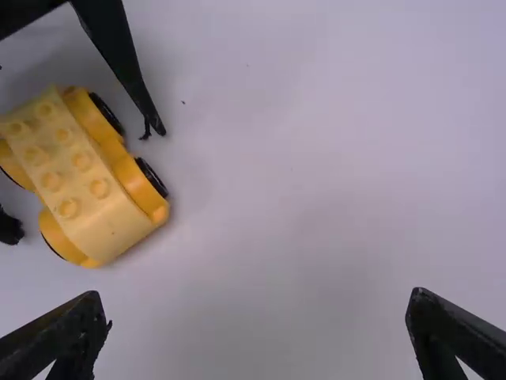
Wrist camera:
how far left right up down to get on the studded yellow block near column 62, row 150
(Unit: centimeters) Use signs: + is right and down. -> -9, -3
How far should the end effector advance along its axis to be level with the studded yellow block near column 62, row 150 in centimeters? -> 7
